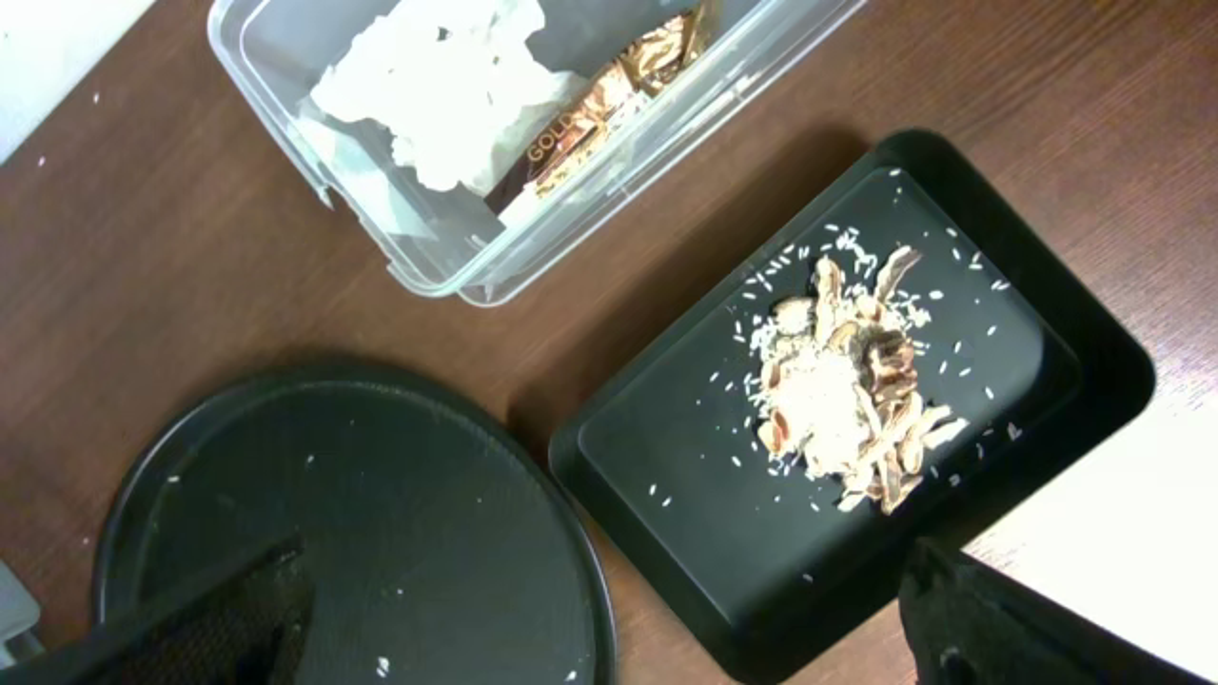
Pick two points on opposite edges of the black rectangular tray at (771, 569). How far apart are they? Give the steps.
Real size ≈ 27.7 cm
Edges: (657, 587), (1044, 246)
Apparent size = sqrt((1044 - 657)^2 + (587 - 246)^2) = 516 px
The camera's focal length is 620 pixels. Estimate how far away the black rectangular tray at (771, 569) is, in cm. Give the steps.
Distance from the camera = focal length * real size / apparent size = 620 * 27.7 / 516 = 33.3 cm
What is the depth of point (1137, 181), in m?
0.33
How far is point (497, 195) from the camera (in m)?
0.35
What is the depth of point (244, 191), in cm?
41.5
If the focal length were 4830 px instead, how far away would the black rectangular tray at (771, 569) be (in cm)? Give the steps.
Distance from the camera = focal length * real size / apparent size = 4830 * 27.7 / 516 = 259.3 cm
